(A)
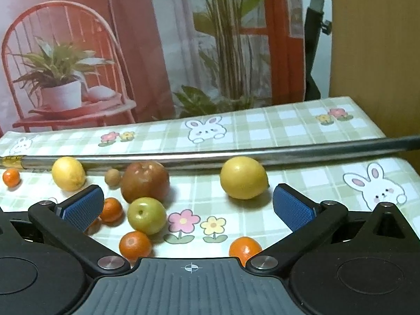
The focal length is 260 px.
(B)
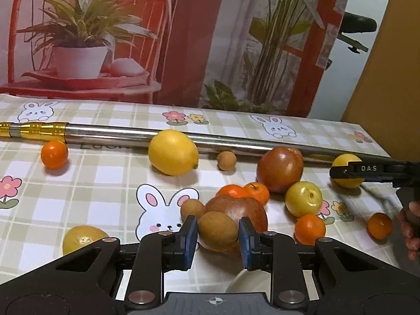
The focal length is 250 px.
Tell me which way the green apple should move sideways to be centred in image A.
Right.
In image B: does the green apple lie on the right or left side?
Right.
